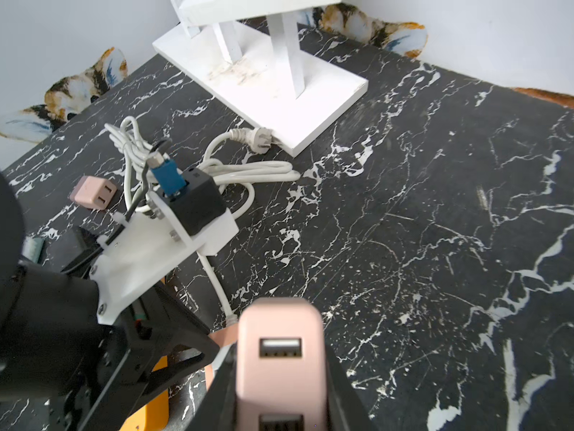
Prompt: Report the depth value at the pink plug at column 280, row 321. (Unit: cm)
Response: 7.3cm.

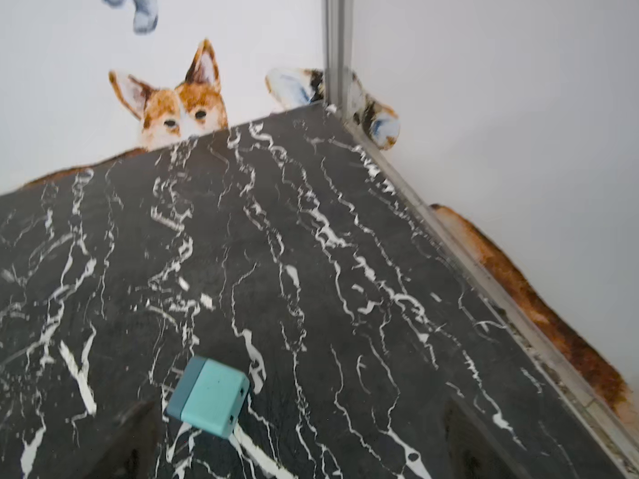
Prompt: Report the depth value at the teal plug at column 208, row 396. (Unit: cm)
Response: 21.7cm.

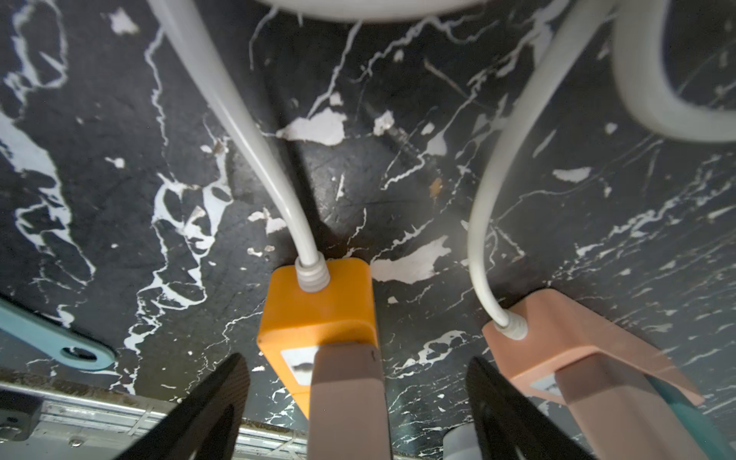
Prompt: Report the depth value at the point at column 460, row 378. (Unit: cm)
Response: 20.5cm.

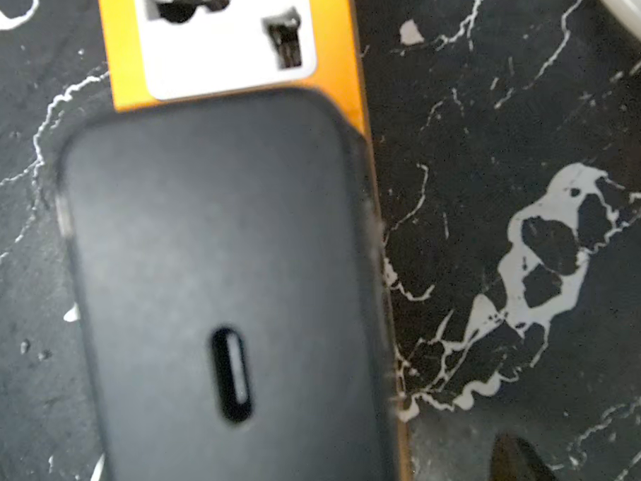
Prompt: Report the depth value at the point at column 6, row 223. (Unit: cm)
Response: 13.7cm.

